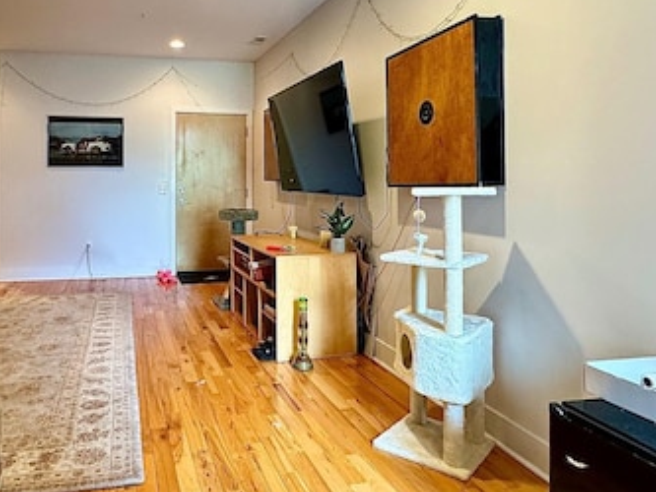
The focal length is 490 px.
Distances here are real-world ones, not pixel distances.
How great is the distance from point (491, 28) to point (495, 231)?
88 cm

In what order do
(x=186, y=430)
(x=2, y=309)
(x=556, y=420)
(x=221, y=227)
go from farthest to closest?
(x=221, y=227) → (x=2, y=309) → (x=186, y=430) → (x=556, y=420)

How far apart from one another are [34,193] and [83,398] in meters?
3.49

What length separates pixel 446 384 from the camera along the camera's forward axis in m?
2.18

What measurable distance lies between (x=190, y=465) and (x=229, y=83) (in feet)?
15.2

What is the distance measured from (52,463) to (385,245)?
7.16 ft

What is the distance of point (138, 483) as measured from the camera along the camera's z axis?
1932mm

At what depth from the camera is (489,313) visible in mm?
2511

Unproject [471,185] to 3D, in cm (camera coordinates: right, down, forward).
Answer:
(57, -28, 226)

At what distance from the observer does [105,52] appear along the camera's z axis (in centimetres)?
487

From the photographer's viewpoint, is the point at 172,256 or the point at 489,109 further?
the point at 172,256

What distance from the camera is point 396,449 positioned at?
2366mm

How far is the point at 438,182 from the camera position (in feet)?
7.96

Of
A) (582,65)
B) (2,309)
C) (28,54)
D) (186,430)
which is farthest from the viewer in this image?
(28,54)

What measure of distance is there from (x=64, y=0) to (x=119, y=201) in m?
2.57

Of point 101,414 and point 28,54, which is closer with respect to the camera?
point 101,414

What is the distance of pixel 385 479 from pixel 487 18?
75.9 inches

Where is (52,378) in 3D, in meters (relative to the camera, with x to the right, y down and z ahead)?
(-1.61, 0.77, 2.70)

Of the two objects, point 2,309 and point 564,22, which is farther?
point 2,309

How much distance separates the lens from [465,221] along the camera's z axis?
261cm

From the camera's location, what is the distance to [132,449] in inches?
84.0

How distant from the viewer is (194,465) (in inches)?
82.7

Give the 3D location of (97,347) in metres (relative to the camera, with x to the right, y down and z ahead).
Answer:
(-1.61, 0.70, 3.26)
